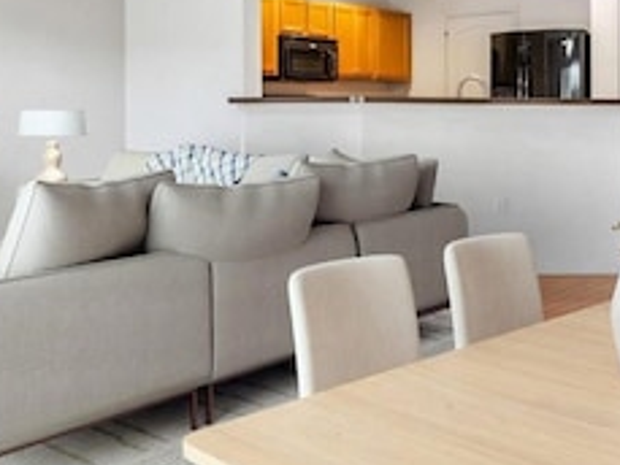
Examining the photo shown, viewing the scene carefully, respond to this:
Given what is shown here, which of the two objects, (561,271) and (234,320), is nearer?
(234,320)

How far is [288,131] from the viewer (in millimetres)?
6587

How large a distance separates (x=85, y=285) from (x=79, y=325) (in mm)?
127

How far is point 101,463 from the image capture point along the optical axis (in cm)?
303

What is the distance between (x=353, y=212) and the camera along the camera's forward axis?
12.8ft

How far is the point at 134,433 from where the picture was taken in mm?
3285

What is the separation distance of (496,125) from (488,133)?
0.28 feet

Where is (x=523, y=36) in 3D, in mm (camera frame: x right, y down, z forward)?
(2046, -1878, 7874)

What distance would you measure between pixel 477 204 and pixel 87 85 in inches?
137

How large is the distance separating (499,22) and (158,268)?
274 inches

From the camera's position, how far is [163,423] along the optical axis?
11.2ft

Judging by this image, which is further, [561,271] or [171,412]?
[561,271]

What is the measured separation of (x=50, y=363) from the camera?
2.78 m

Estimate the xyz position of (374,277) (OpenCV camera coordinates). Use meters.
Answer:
(0.16, 0.10, 2.05)

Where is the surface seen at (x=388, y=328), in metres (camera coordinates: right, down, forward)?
(0.19, 0.21, 2.05)

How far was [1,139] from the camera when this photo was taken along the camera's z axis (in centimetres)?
680

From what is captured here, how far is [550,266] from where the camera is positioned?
6056 millimetres

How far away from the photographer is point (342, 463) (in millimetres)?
1309

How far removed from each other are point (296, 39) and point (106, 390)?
5.92 metres

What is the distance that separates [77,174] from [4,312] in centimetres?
495
